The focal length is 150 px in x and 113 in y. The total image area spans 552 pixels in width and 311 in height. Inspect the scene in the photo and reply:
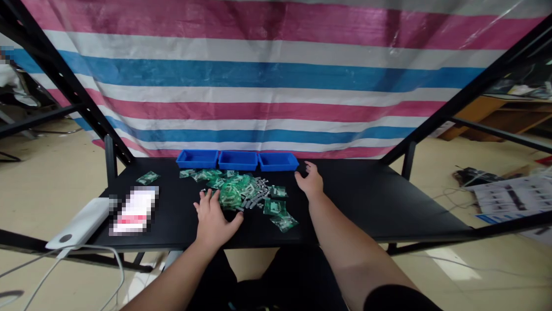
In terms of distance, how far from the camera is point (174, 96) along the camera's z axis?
1.215 feet

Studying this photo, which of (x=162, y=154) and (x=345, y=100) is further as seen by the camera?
(x=162, y=154)

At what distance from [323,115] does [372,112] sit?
164 mm

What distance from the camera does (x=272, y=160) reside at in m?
0.663

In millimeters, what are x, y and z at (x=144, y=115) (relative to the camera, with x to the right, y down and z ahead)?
(-400, -160, 396)

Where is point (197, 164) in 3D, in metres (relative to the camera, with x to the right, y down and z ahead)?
(-0.296, 0.048, 0.541)

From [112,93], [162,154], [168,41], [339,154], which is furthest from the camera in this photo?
[339,154]

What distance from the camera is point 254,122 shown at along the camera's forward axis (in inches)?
20.31

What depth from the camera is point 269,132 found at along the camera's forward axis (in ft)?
1.893

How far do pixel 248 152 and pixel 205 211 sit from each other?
326 millimetres

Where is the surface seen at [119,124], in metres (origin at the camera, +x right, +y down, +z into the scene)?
(-0.605, -0.156, 0.489)

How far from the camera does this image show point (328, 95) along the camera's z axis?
0.497 meters

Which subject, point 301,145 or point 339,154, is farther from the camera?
point 339,154

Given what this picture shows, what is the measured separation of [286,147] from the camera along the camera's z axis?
0.662 m

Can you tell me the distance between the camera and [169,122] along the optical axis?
0.435 m

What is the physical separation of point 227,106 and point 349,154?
0.637 m

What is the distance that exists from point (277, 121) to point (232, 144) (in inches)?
8.11

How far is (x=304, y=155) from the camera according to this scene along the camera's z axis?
2.350 ft

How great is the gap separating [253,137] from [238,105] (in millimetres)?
180

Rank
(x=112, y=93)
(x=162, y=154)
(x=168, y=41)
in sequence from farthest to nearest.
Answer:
(x=162, y=154) > (x=112, y=93) > (x=168, y=41)

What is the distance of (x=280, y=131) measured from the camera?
0.586 m

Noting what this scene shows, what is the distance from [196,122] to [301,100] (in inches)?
13.62

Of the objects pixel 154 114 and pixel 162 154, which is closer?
pixel 154 114
